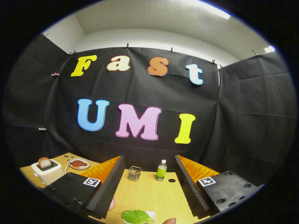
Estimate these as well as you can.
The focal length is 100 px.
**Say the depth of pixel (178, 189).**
45 centimeters

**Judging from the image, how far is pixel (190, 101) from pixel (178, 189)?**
80 centimeters

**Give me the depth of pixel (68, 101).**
80 centimeters

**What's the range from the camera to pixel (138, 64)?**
86 centimeters

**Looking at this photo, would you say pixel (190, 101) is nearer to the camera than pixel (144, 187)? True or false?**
False

